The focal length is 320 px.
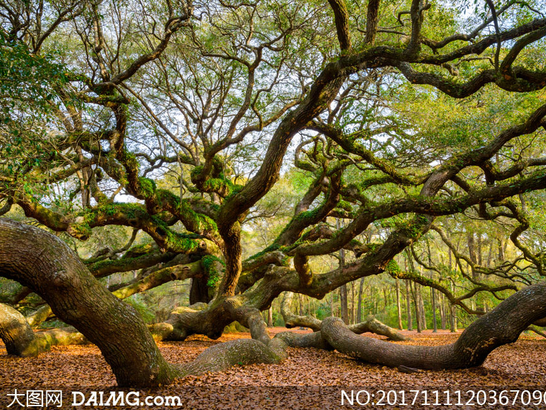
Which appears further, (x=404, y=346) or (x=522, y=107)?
(x=522, y=107)

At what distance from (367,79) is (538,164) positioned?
13.5ft

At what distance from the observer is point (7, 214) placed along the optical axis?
1540 centimetres

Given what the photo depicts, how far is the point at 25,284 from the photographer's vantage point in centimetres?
277

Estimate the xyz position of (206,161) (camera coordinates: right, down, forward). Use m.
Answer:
(-1.81, -1.17, 8.84)

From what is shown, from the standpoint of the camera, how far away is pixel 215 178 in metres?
10.5

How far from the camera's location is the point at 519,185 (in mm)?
4884

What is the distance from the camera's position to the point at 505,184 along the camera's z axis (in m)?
5.10

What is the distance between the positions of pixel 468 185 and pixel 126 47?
10.2 metres

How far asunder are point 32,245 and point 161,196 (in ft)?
21.9

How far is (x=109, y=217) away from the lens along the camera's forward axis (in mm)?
9054

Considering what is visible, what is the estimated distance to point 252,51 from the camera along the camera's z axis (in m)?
8.00

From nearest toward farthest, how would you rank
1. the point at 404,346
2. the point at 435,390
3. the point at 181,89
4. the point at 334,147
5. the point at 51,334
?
the point at 435,390, the point at 404,346, the point at 51,334, the point at 334,147, the point at 181,89

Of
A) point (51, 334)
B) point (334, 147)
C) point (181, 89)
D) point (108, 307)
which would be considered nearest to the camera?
point (108, 307)

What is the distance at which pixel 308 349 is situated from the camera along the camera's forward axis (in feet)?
23.6

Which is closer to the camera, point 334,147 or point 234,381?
point 234,381

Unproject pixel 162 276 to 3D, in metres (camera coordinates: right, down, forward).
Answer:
(-3.50, 2.28, 10.42)

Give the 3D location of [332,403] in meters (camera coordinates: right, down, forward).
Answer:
(0.65, 2.14, 3.50)

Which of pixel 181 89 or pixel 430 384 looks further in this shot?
pixel 181 89

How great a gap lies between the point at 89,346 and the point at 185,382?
16.5 ft

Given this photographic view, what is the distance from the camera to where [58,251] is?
116 inches

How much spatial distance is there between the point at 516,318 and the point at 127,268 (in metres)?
10.6

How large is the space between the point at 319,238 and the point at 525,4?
26.2 feet
